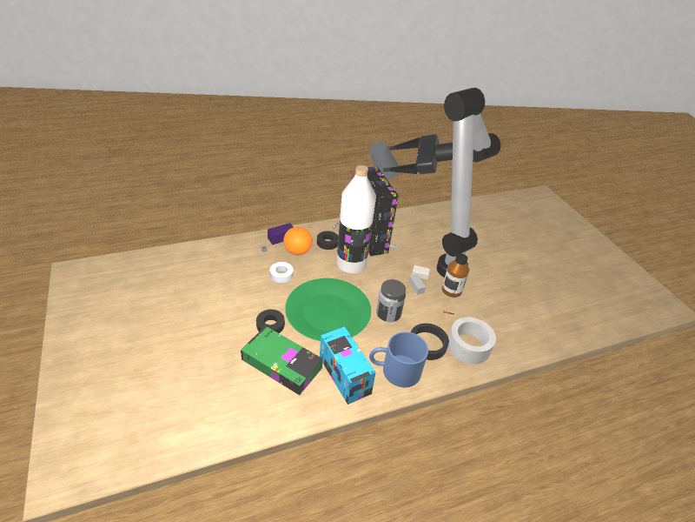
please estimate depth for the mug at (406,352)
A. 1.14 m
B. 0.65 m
A
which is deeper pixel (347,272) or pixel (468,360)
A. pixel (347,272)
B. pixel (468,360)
A
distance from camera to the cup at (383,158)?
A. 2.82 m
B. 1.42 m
B
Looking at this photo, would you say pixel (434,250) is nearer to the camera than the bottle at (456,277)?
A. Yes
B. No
B
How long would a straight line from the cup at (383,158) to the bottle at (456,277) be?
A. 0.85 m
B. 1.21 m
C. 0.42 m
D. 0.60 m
C
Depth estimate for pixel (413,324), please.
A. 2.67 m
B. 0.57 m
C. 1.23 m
C
